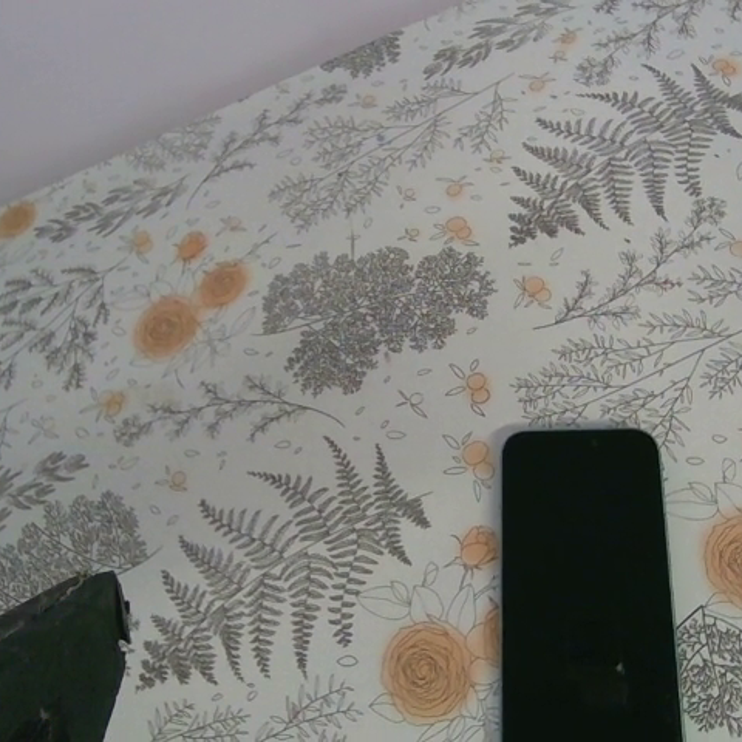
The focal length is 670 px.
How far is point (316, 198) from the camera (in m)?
0.40
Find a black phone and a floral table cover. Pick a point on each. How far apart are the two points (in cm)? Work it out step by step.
Black phone: pixel (588, 656), depth ≈ 27.2 cm
Floral table cover: pixel (688, 220), depth ≈ 35.0 cm
Offset in the image plane ≈ 20.8 cm
Depth offset = 35.0 − 27.2 = 7.8 cm
Straight-line distance = √(offset in the image plane² + depth offset²) = √(20.8² + 7.8²) = 22.2 cm
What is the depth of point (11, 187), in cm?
46.4
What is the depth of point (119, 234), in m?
0.42
